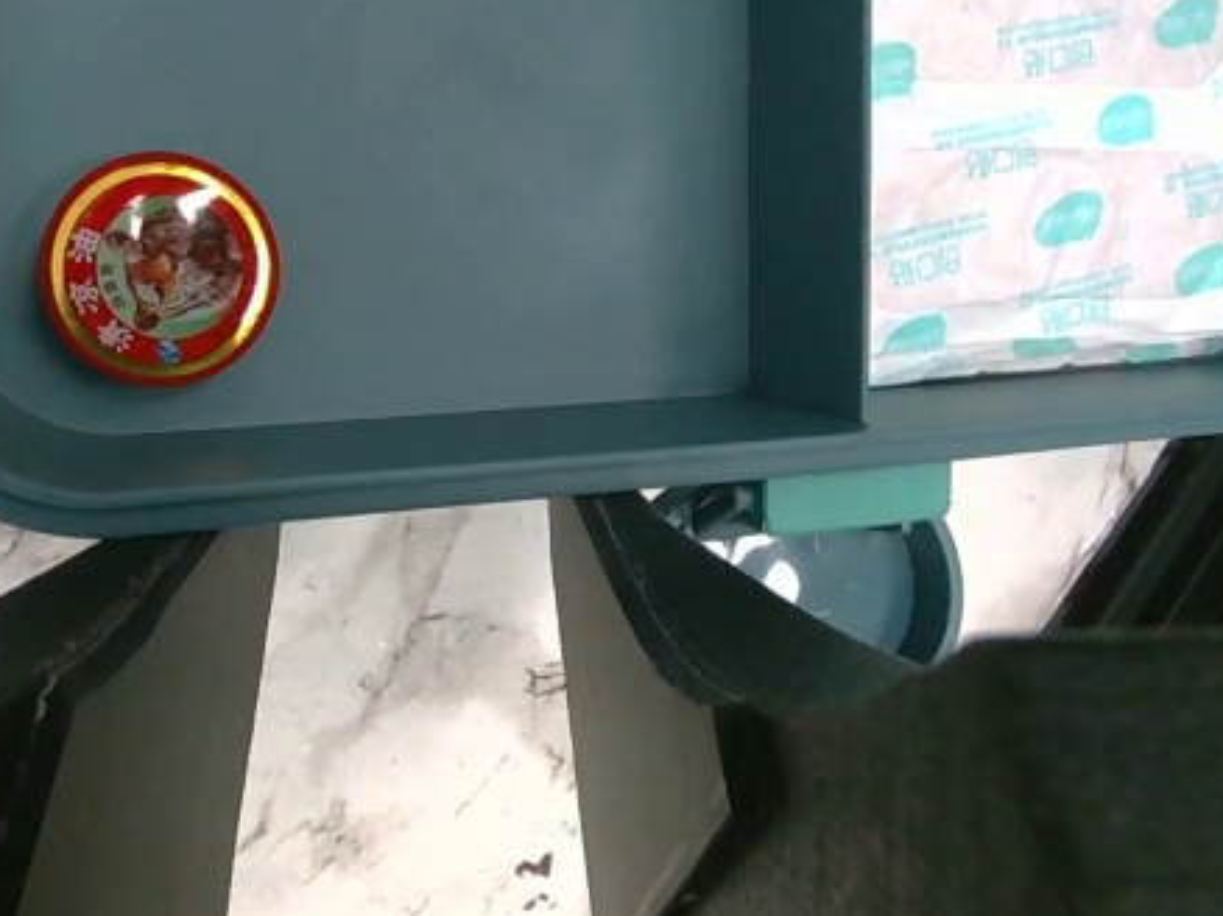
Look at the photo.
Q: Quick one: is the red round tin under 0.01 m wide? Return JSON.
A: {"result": false}
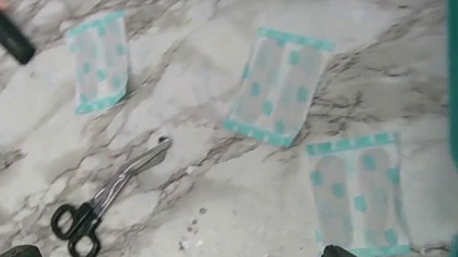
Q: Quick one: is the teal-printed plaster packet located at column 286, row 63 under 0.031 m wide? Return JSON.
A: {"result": false}
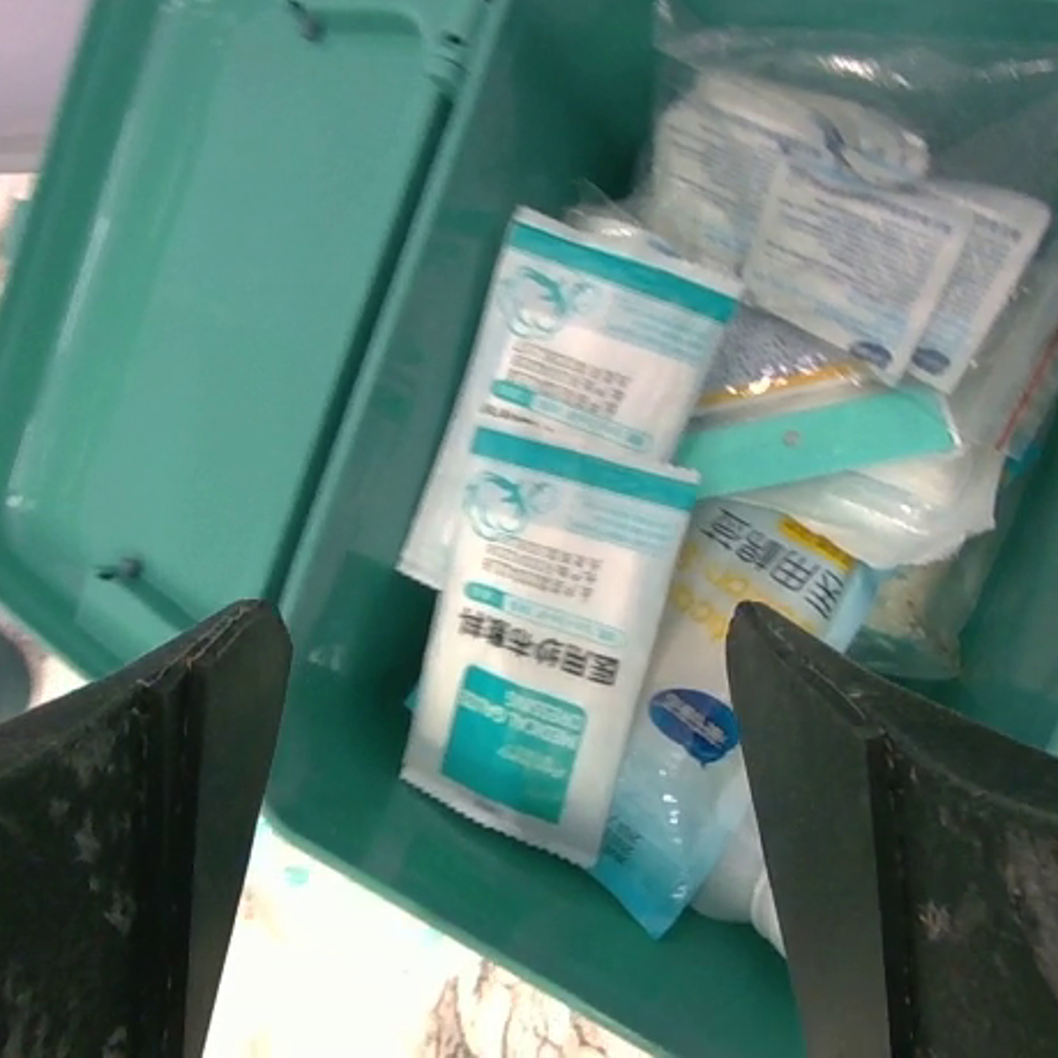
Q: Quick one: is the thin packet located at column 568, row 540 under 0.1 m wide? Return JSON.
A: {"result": true}
